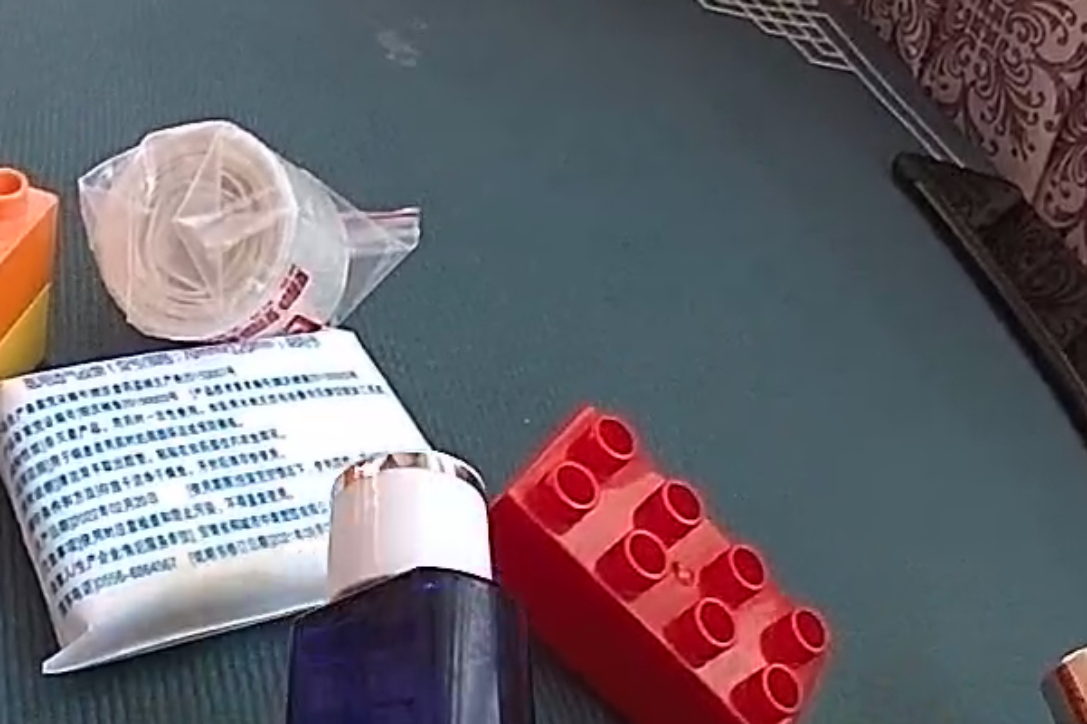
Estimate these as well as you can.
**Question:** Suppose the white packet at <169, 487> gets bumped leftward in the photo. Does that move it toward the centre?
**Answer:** no

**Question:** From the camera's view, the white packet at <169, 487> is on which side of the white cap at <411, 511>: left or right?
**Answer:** left

